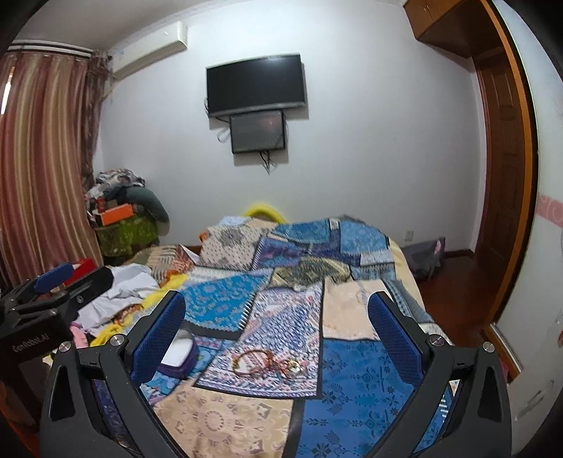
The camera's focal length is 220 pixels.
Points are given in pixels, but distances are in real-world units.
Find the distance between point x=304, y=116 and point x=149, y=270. 1.43m
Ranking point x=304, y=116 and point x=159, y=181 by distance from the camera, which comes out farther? point x=159, y=181
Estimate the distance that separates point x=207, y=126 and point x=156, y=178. 0.66m
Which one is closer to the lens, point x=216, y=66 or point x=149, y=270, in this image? point x=149, y=270
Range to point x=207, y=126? 1.51m
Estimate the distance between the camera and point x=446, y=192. 1.43m
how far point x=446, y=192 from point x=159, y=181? 2.53m
